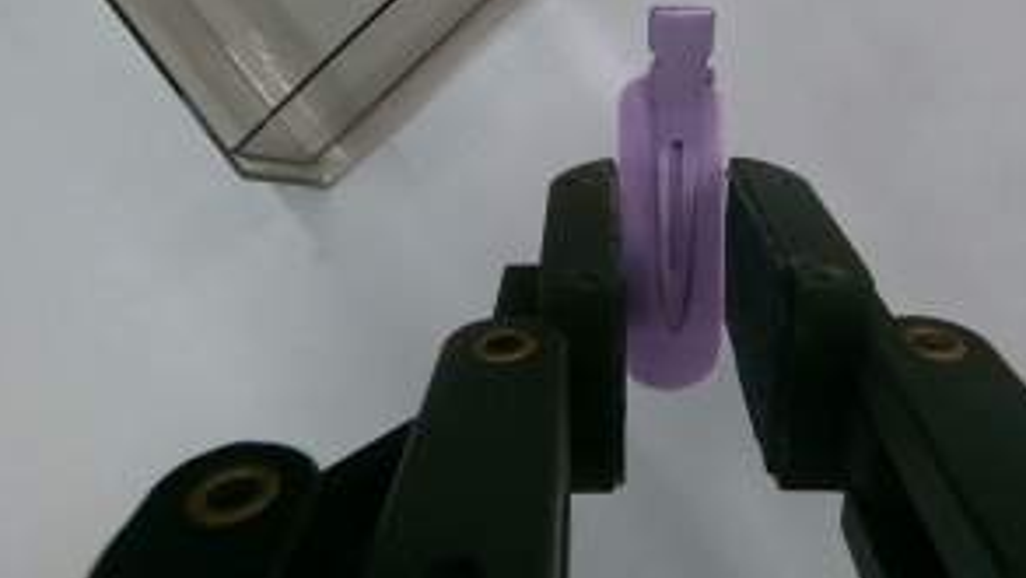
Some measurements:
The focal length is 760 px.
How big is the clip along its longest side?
5 cm
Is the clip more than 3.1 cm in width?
nope
